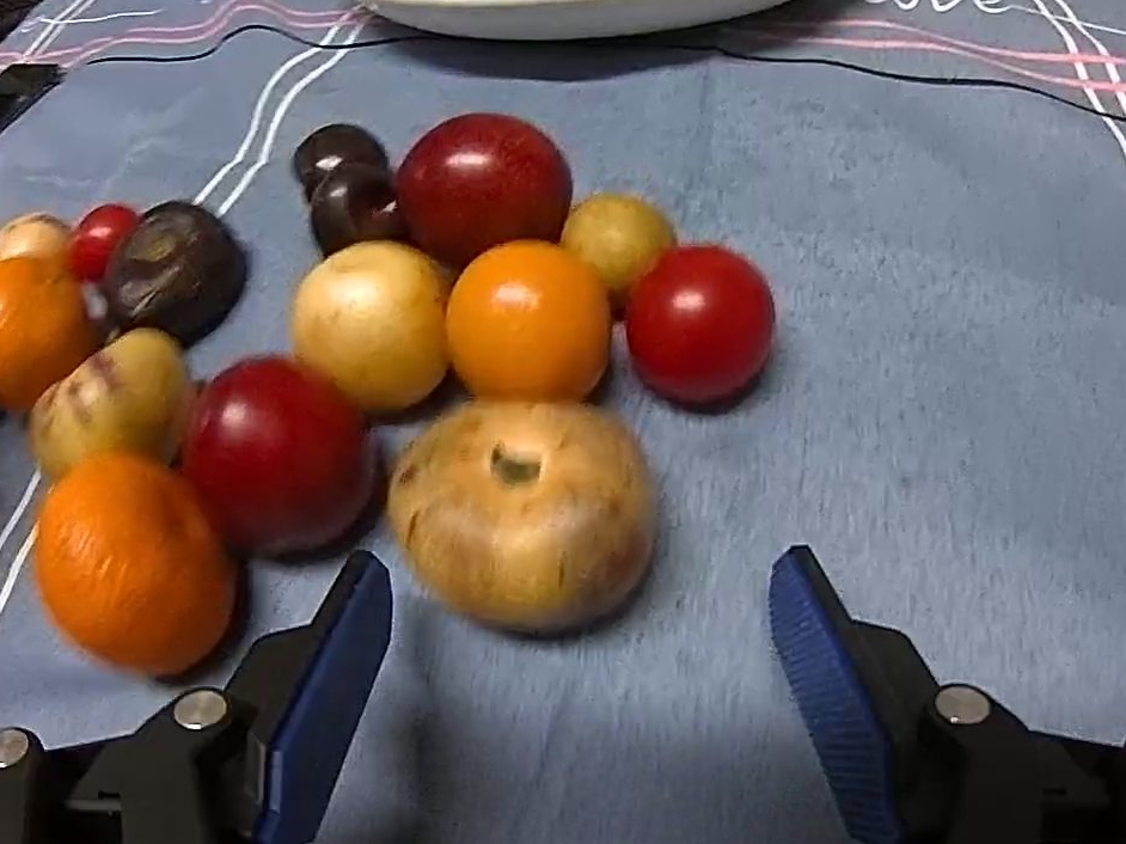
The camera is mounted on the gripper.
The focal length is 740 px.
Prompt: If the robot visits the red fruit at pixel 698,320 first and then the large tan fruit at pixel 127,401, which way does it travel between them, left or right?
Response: Left

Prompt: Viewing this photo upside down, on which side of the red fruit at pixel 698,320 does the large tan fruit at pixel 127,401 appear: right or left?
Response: Right

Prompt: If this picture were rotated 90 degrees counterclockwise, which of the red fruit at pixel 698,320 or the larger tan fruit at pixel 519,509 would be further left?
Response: The red fruit

